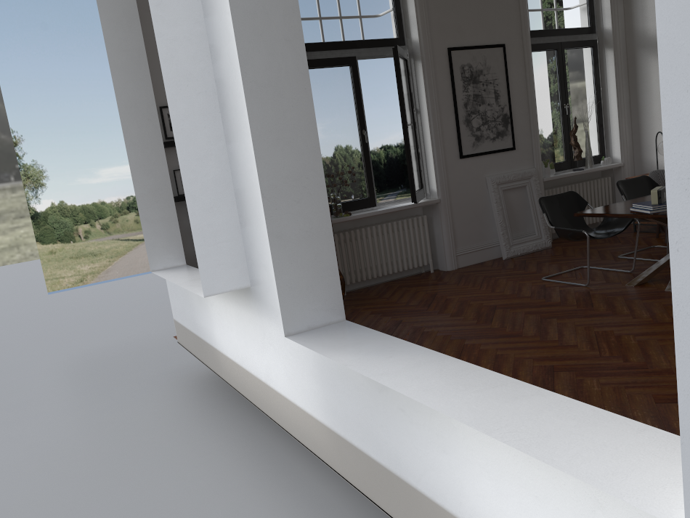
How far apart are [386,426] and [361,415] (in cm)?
23

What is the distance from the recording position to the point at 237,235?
155 inches

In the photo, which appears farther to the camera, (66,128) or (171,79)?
(66,128)

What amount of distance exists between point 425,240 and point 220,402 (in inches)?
135

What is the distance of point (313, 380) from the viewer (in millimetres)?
3383

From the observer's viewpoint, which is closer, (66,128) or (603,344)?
(603,344)

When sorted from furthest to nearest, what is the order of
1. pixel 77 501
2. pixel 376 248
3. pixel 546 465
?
pixel 376 248
pixel 77 501
pixel 546 465

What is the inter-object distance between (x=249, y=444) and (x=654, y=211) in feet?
12.4

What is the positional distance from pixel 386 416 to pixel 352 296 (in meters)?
4.65

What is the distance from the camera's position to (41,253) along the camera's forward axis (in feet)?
29.2

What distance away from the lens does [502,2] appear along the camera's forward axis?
26.4 ft

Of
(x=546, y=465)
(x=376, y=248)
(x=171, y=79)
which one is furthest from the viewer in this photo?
(x=376, y=248)

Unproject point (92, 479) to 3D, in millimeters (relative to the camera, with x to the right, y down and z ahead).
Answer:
(-1797, 1567, 4589)

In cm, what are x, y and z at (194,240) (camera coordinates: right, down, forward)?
(-89, -11, 382)

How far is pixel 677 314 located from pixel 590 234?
19.5 ft

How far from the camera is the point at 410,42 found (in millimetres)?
7705

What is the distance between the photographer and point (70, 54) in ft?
29.1

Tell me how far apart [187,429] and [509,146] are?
5.35m

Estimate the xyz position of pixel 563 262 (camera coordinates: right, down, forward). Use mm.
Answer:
(2552, 42, 7478)

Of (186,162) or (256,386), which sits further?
(256,386)

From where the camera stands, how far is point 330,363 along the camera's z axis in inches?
124

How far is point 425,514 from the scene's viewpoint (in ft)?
8.47

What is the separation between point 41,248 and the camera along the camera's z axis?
29.2ft
